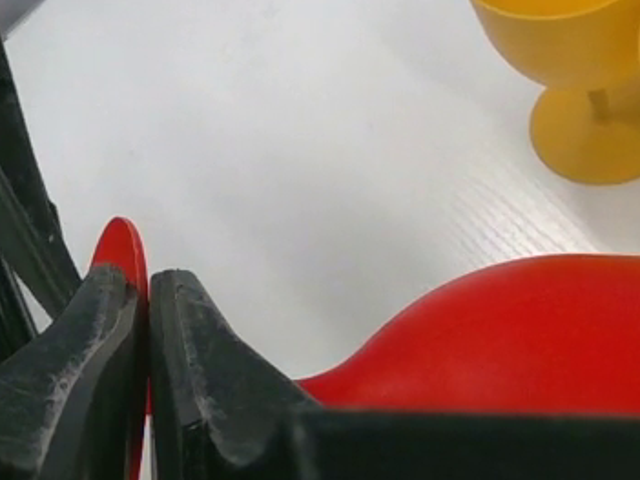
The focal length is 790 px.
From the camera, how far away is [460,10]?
52.4 cm

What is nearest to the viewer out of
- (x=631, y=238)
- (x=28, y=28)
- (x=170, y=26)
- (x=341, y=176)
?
(x=631, y=238)

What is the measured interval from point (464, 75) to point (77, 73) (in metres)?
0.326

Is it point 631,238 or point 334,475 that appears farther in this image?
point 631,238

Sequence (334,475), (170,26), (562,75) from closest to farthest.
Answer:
(334,475) < (562,75) < (170,26)

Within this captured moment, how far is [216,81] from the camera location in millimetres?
581

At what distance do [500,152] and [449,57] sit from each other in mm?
75

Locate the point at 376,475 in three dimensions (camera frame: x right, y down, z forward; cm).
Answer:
(0.2, 1.0, 3.5)

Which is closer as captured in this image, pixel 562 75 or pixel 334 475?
pixel 334 475

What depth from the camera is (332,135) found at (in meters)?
0.528

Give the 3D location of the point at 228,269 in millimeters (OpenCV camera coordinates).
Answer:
(-61, 19, 524)

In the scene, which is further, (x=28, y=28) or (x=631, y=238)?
(x=28, y=28)

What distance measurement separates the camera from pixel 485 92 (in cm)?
49.7

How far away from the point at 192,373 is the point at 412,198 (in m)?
0.408

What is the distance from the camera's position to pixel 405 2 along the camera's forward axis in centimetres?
54.0

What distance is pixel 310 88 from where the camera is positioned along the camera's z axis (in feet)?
1.793

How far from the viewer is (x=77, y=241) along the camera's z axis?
58.3 centimetres

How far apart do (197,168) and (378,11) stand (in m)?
0.165

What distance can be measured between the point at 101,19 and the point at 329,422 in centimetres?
67.8

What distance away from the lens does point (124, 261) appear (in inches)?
5.84

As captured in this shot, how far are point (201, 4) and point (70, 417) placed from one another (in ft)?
1.898

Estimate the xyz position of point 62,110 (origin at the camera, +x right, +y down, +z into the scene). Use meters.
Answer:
(-0.217, -0.110, 0.638)

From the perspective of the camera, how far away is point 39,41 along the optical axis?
0.680 metres
